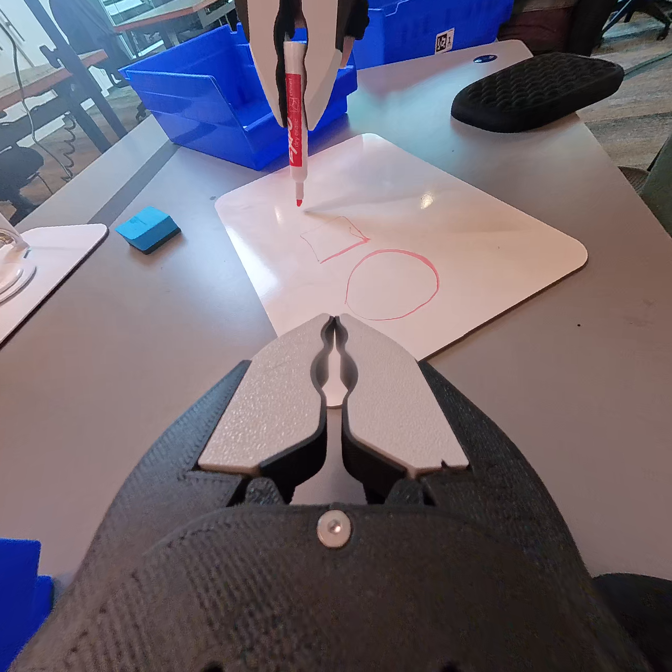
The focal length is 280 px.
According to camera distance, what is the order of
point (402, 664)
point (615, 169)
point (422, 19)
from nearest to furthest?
point (402, 664) < point (615, 169) < point (422, 19)

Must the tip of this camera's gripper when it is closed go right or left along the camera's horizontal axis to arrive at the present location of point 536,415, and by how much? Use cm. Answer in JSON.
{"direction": "right", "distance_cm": 10.9}

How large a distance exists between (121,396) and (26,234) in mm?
375

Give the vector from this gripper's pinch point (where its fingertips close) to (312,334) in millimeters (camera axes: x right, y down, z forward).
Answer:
(-9, 8, -34)

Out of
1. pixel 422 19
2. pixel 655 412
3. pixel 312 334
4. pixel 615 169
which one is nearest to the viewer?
pixel 312 334

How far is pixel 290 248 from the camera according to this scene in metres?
0.27

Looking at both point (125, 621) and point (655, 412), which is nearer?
point (125, 621)

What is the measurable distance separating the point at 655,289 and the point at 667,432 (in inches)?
3.86

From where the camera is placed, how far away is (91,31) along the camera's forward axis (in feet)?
8.71

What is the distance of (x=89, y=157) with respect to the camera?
2776 mm

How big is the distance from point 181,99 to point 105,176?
0.722ft

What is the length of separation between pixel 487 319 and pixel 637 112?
245.2 cm

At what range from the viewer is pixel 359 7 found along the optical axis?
0.683ft

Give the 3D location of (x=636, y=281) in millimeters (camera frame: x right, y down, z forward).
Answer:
(199, -36, 187)

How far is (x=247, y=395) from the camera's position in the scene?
0.08m

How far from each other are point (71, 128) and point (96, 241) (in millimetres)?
4854

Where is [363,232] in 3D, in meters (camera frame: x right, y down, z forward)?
(0.026, -0.098, 0.266)

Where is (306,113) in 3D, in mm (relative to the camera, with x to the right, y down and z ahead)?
(-25, -187, 237)

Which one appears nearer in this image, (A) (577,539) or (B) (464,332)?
(A) (577,539)

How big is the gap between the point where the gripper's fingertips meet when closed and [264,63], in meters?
0.23

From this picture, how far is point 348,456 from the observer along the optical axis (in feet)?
0.24

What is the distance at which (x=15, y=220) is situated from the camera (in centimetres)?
183.8

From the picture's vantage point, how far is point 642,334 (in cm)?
16.7

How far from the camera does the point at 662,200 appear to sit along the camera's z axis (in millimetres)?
213

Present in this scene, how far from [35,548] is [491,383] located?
0.25m

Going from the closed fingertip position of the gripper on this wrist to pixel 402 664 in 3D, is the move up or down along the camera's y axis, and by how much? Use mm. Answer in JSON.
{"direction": "down", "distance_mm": 52}

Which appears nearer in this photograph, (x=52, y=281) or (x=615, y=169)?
(x=615, y=169)
